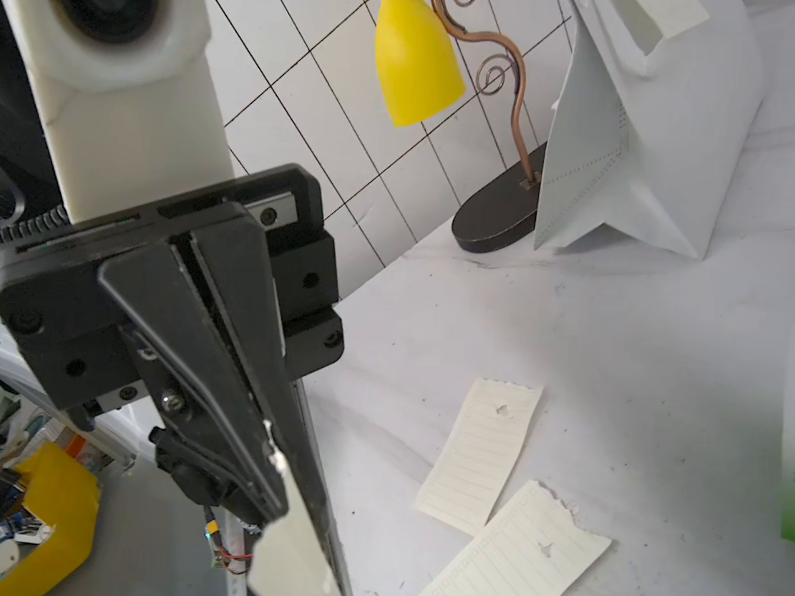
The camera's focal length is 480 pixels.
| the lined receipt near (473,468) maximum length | 12.7 cm. |
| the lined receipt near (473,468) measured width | 6.2 cm. |
